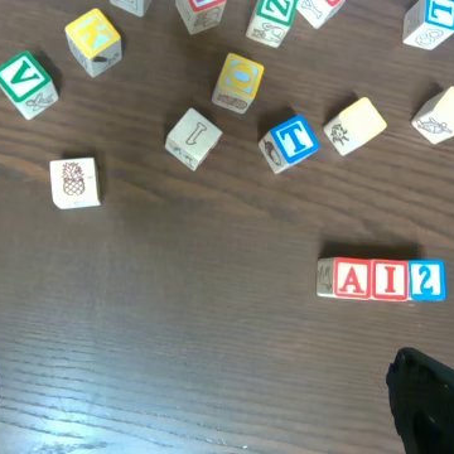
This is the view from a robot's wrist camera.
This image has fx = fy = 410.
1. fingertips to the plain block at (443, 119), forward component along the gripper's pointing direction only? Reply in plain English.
About 264 mm.
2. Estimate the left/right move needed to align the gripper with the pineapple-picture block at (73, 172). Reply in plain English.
Best guess: 80 mm to the left.
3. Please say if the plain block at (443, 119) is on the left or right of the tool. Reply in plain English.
Right, that's it.
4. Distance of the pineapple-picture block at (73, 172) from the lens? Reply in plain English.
Roughly 284 mm from the viewpoint.
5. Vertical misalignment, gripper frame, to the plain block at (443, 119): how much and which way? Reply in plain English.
Offset is 6 mm up.
